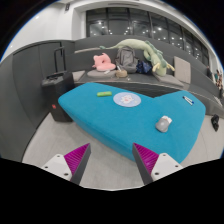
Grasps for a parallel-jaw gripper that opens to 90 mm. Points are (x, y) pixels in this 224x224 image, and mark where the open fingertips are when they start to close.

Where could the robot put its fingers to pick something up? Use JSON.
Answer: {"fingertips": [[157, 120], [169, 128]]}

